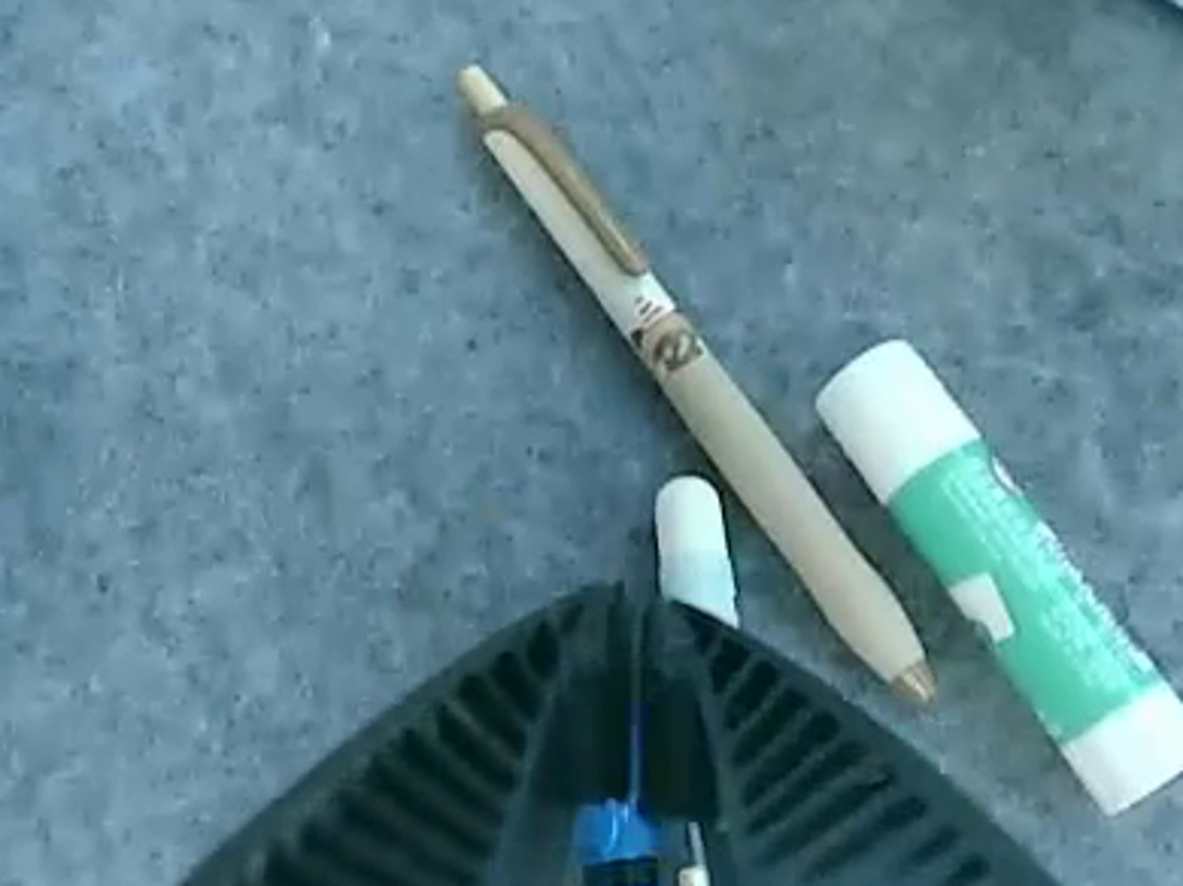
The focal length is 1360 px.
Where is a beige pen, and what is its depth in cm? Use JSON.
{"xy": [684, 377], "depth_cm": 23.2}
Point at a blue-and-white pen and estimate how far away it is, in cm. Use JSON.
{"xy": [617, 875], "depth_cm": 20.0}
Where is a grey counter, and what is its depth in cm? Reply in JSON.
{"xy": [92, 86], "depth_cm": 25.9}
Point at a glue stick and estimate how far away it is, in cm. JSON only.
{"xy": [1017, 623], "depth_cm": 21.0}
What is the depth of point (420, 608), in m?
0.222
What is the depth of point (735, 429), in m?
0.229
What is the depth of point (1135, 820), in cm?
21.4
